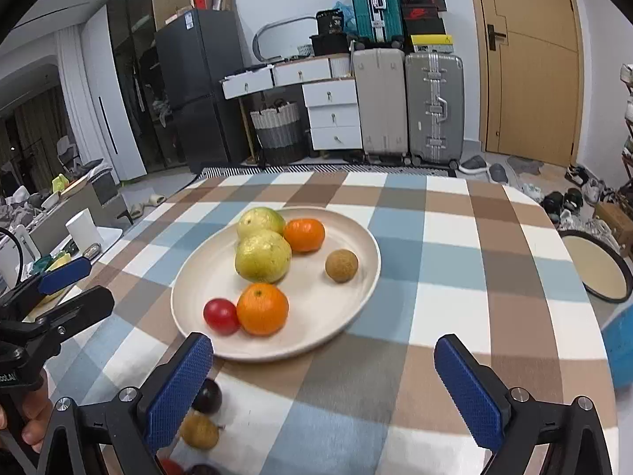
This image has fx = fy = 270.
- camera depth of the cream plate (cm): 23.3
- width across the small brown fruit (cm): 3.0
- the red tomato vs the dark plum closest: dark plum
